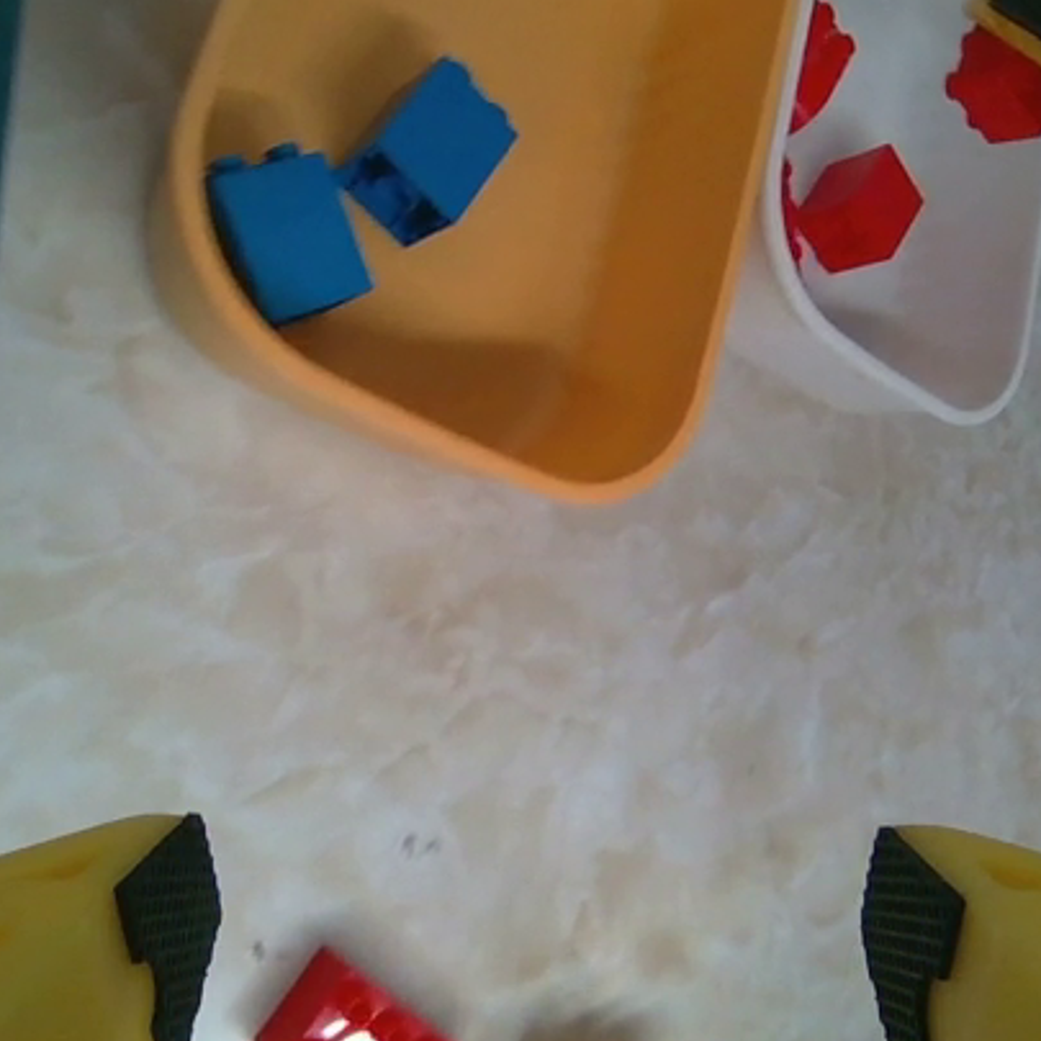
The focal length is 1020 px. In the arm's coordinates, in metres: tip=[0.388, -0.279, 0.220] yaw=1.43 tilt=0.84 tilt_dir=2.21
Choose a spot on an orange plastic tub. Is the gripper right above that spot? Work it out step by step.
Orange plastic tub: pixel (535, 345)
Where the gripper would land: (40, 694)
Error right in the image ~ 0.147 m
Error up in the image ~ 0.110 m
Image right, in the arm's axes = (cos(yaw), sin(yaw)) = (cos(1.43), sin(1.43)) = (0.140, 0.990)
Image up, in the arm's axes = (-sin(yaw), cos(yaw)) = (-0.990, 0.140)
Move = error right * image right + error up * image up = 0.147 * (0.140, 0.990) + 0.110 * (-0.990, 0.140) = (-0.088, 0.161) m
Target = tip + move = (0.388, -0.279) + (-0.088, 0.161) = (0.300, -0.118) m
Distance to move = sqrt((-0.088)**2 + 0.161**2) = 0.183 m
Lined up (within 0.02 m)? 0.183 >= 0.02, so no
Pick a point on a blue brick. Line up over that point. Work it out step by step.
Blue brick: pixel (278, 209)
Where the gripper would land: (40, 694)
Error right in the image ~ 0.041 m
Error up in the image ~ 0.123 m
Image right, in the arm's axes = (cos(yaw), sin(yaw)) = (cos(1.43), sin(1.43)) = (0.140, 0.990)
Image up, in the arm's axes = (-sin(yaw), cos(yaw)) = (-0.990, 0.140)
Move = error right * image right + error up * image up = 0.041 * (0.140, 0.990) + 0.123 * (-0.990, 0.140) = (-0.116, 0.058) m
Target = tip + move = (0.388, -0.279) + (-0.116, 0.058) = (0.272, -0.221) m
Distance to move = sqrt((-0.116)**2 + 0.058**2) = 0.130 m
Lined up before the move (within 0.02 m)? 0.130 >= 0.02, so no
